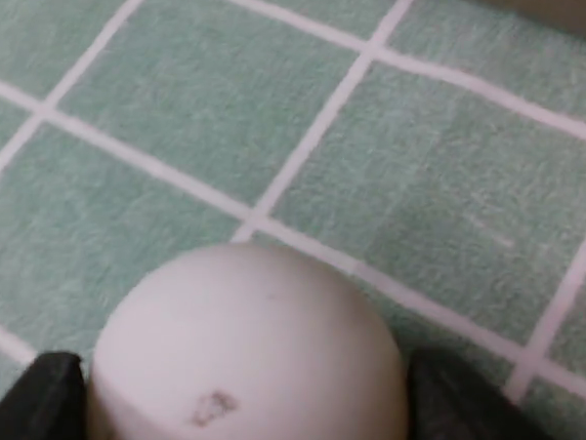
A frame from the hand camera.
Q1. Where along the depth axis is the point at (485, 91), counting from the camera, in mm?
A1. 174 mm

Q2. Compute the depth of the point at (79, 159) in camera coordinates. (Unit: mm)
A2. 182 mm

Q3. Depth to the point at (435, 42), please. (Unit: mm)
A3. 181 mm

Q4. Depth reading at the point at (199, 334), in mm?
A4. 105 mm

Q5. I want to know how far the point at (499, 245) is from the camera. (Unit: mm)
A5. 159 mm

Q6. 100 mm: is the point at (2, 271) farther than that from the camera?
A6. yes

Q7. For this image, is the point at (466, 183) less than 90 mm away from the camera?
A7. no

